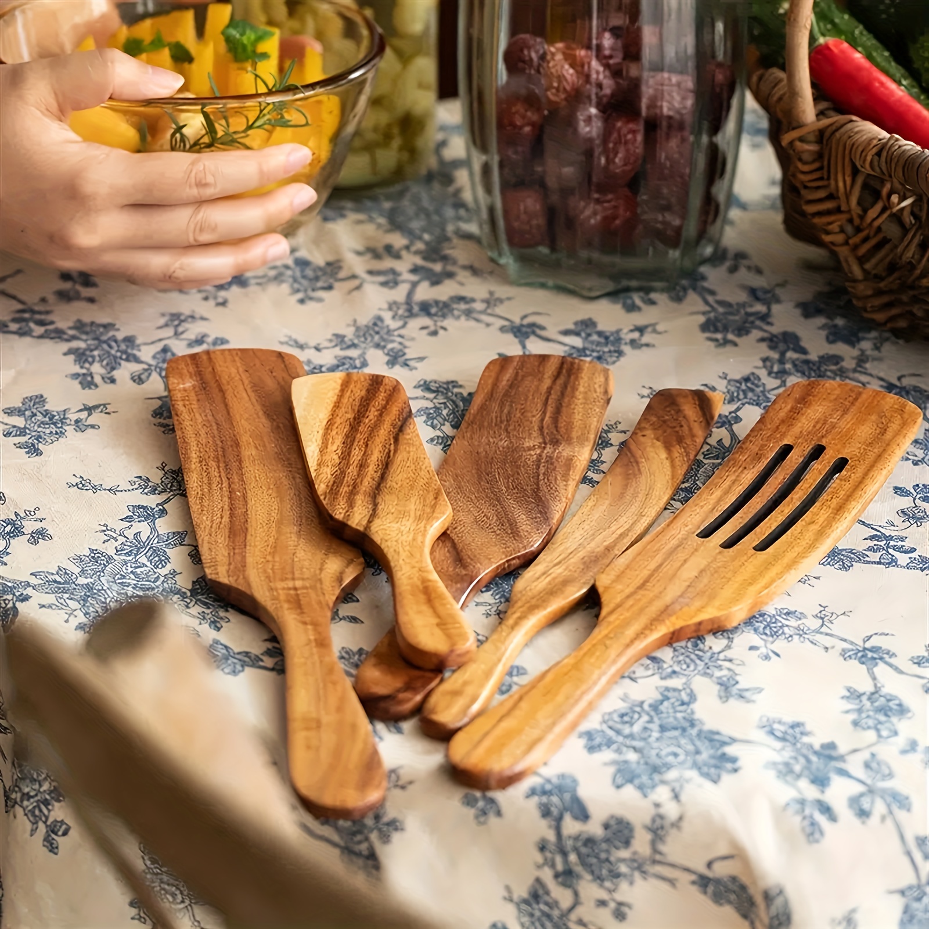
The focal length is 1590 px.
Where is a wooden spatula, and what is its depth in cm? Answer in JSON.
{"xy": [709, 563], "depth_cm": 60.8}
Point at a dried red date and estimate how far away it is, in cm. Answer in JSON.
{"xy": [619, 151], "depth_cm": 78.9}
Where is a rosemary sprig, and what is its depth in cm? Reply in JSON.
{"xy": [252, 123], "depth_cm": 77.0}
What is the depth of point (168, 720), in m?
0.579
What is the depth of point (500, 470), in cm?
66.5
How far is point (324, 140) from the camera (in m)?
0.813
